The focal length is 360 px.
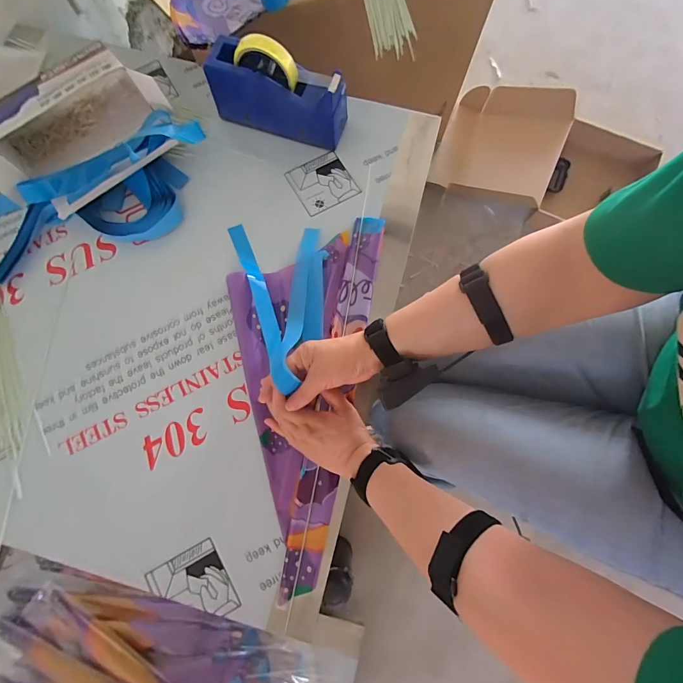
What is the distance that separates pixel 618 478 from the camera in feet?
1.280

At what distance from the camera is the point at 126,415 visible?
501mm

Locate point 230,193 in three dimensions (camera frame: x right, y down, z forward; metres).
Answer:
(-0.175, -0.234, 0.558)

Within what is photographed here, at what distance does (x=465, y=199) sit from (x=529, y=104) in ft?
1.079

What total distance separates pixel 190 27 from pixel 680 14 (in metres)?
1.488

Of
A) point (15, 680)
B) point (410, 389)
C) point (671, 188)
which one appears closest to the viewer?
point (671, 188)

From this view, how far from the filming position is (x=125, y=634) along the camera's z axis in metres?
0.733

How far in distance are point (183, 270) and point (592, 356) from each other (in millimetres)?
556

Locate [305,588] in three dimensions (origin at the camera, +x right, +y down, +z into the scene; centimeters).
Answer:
(-4.5, 30.6, 46.0)

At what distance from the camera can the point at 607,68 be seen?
108.8 cm

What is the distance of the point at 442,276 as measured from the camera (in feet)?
3.266

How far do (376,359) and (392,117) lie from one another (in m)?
0.434

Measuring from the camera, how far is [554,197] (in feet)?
3.360

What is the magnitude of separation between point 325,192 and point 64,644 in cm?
98.8

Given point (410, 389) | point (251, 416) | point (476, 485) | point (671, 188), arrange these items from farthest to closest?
point (251, 416)
point (476, 485)
point (410, 389)
point (671, 188)

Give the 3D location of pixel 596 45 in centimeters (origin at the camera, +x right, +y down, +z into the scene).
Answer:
(78.8, -91.6, 109.5)

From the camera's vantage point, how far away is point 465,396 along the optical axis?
0.460 meters

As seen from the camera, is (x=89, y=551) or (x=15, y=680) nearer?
(x=89, y=551)

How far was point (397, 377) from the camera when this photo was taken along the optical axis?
394 millimetres

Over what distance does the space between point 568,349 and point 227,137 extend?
58.6cm

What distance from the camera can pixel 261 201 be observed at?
55.9 centimetres

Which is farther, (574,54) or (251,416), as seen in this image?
(574,54)

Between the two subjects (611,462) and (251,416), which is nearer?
(611,462)
